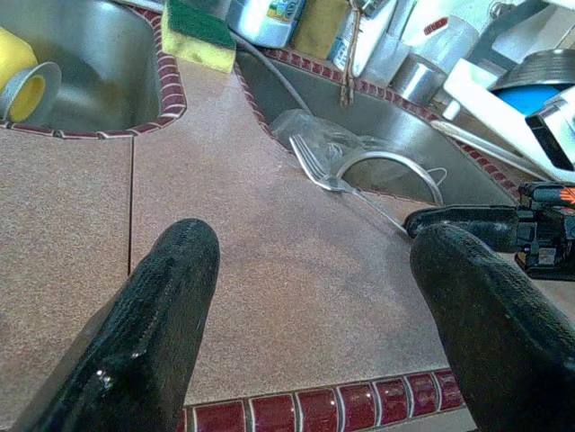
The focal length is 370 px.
- far object the surface at (550,52) vs the surface at (72,322): the surface at (550,52)
- far object the surface at (409,238) vs the surface at (272,82): the surface at (272,82)
- far object the surface at (528,164) vs the surface at (234,264): the surface at (528,164)
- distance camera to the surface at (532,299): 6.7 centimetres
- the surface at (272,82) → the surface at (409,238) length: 34.1 centimetres
- est. distance the surface at (72,322) to the surface at (532,299): 13.0 centimetres
